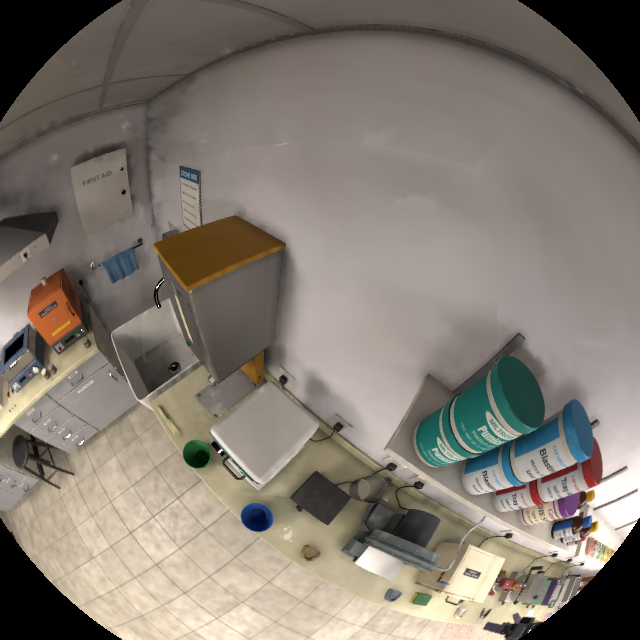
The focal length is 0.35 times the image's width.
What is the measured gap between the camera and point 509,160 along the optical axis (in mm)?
170

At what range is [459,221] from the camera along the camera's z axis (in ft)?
0.879

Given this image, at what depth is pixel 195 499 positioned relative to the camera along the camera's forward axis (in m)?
1.116

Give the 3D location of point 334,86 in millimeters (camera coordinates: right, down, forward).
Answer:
(25, -409, 245)

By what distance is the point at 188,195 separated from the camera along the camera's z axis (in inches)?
28.69

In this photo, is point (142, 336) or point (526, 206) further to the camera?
point (142, 336)

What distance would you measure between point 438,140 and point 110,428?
8.321ft

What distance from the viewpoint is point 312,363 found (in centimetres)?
72.2

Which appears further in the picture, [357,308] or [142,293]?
[142,293]

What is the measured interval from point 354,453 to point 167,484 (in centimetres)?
148.9

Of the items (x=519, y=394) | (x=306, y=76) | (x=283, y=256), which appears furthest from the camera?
(x=283, y=256)

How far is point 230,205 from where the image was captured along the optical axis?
59.4 cm

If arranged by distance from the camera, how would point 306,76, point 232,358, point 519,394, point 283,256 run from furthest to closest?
point 232,358 > point 283,256 > point 306,76 > point 519,394

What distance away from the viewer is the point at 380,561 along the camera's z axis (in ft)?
1.577

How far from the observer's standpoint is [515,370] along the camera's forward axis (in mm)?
206

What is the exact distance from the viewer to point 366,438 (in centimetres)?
75.7

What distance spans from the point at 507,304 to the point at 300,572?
6.481 ft

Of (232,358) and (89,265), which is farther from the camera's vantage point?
(89,265)

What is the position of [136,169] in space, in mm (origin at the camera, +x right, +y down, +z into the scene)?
(-1196, -981, 893)

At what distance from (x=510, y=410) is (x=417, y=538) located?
72.8 centimetres

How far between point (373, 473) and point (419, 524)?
332 millimetres

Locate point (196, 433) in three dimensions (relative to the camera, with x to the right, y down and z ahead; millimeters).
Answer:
(-534, 491, 794)

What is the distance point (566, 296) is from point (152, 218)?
2.033m
